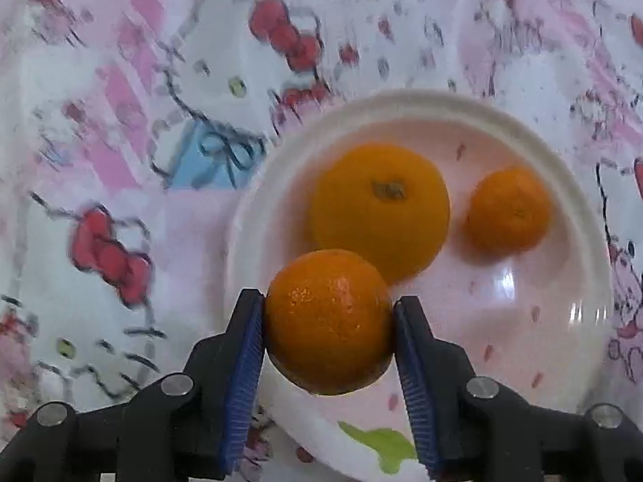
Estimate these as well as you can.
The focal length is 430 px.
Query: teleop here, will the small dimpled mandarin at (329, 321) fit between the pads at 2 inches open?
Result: Yes.
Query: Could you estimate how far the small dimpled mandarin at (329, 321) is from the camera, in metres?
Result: It's roughly 0.104 metres from the lens.
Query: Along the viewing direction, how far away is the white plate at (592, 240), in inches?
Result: I'd say 8.1 inches.
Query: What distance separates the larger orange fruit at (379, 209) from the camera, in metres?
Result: I'd estimate 0.166 metres.
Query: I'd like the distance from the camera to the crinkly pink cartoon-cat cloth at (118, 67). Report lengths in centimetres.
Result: About 20.5 centimetres.
